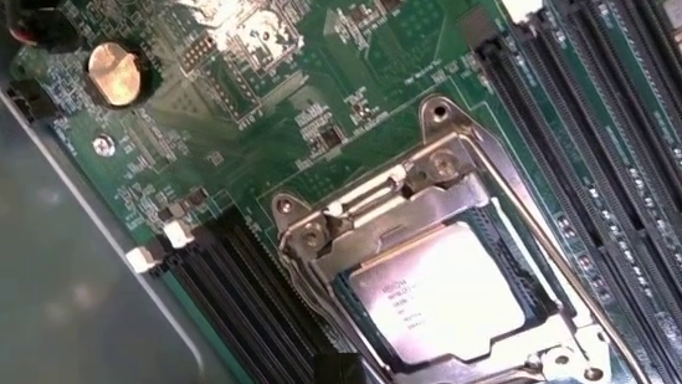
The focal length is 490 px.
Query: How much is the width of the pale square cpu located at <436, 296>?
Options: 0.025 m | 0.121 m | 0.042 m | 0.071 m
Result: 0.042 m
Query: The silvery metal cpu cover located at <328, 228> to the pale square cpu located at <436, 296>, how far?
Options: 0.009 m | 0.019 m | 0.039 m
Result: 0.039 m
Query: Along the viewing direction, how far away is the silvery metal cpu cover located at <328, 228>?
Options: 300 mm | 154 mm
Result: 154 mm
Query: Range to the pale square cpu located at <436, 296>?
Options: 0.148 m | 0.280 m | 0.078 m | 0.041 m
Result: 0.148 m
